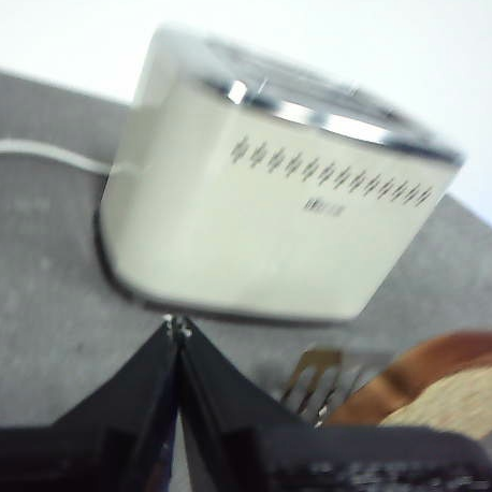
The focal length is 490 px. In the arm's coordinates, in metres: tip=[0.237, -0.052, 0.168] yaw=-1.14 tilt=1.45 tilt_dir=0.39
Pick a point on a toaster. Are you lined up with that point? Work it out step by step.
Toaster: pixel (269, 191)
Where the gripper would land, going straight down: below the image
Error right in the image ≈ 0.071 m
Error up in the image ≈ 0.197 m
Image right, in the arm's axes = (cos(yaw), sin(yaw)) = (cos(-1.14), sin(-1.14)) = (0.418, -0.909)
Image up, in the arm's axes = (-sin(yaw), cos(yaw)) = (0.909, 0.418)
Move = error right × image right + error up × image up = 0.071 × (0.418, -0.909) + 0.197 × (0.909, 0.418) = (0.209, 0.018) m
Target = tip + move = (0.237, -0.052) + (0.209, 0.018) = (0.446, -0.034) m
Distance to move = √(0.209² + 0.018²) = 0.210 m
Lined up (within 0.02 m)? 0.210 ≥ 0.02, so no
